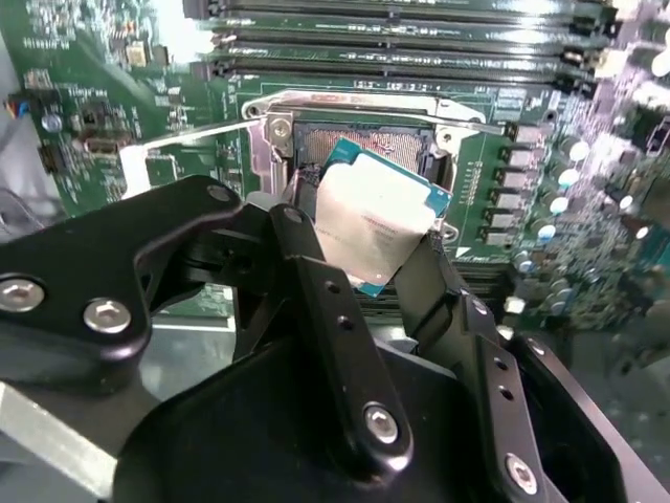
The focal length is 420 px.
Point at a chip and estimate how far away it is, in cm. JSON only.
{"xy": [382, 210], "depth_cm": 14.6}
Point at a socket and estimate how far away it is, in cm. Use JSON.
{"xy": [389, 141], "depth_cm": 17.8}
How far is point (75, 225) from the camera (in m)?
0.07
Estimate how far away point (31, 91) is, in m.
0.17
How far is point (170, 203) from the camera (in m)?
0.09
